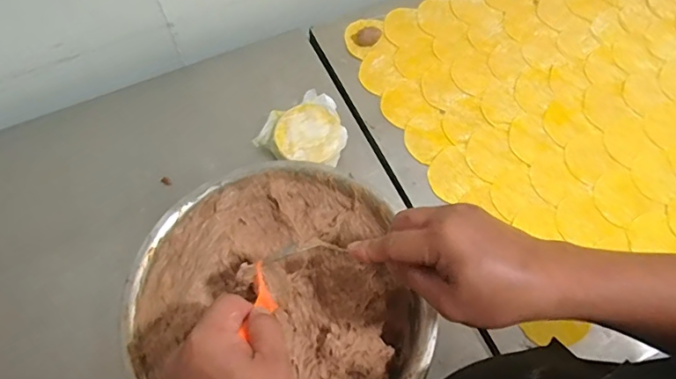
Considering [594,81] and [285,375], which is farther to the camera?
[594,81]

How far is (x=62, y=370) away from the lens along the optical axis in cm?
57.2

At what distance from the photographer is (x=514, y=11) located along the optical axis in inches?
30.43

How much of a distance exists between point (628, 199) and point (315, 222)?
0.41m

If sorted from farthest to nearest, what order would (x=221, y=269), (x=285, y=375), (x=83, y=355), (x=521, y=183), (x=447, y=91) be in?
(x=447, y=91), (x=521, y=183), (x=83, y=355), (x=221, y=269), (x=285, y=375)

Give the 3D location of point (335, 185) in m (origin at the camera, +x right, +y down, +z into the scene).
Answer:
(-0.002, -0.004, 0.522)

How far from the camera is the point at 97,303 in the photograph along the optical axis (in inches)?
23.06

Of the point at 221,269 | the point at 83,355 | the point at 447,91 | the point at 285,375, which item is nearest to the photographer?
the point at 285,375

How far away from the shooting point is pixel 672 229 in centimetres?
61.0

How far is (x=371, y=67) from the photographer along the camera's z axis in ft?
2.36

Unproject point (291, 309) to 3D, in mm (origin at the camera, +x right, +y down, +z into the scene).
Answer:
(-45, 118, 479)

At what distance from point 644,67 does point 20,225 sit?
88.5cm

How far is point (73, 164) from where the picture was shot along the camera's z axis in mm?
654

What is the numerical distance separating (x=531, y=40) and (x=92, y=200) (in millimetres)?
665

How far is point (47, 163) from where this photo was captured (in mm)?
652

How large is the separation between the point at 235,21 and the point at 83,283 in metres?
0.42

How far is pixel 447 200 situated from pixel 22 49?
23.32 inches

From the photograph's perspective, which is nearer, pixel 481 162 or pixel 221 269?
pixel 221 269

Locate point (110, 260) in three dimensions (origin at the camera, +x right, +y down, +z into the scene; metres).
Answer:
(-0.282, 0.088, 0.602)

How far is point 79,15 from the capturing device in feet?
2.15

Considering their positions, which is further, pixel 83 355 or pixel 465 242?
pixel 83 355

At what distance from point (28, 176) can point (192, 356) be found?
481 mm

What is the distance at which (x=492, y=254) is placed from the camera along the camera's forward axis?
333 millimetres
